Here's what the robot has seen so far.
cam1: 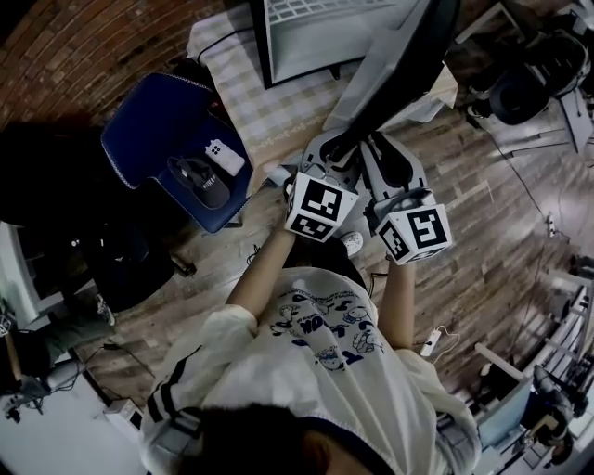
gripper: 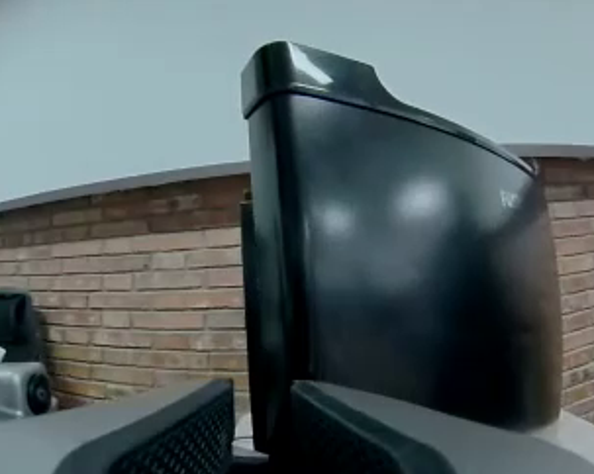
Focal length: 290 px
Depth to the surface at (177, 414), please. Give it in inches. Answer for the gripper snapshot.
2.9
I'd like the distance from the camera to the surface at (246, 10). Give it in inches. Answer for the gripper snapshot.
31.9
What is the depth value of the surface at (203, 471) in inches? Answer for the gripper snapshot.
3.1
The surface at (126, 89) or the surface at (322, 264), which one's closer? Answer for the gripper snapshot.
surface at (322, 264)
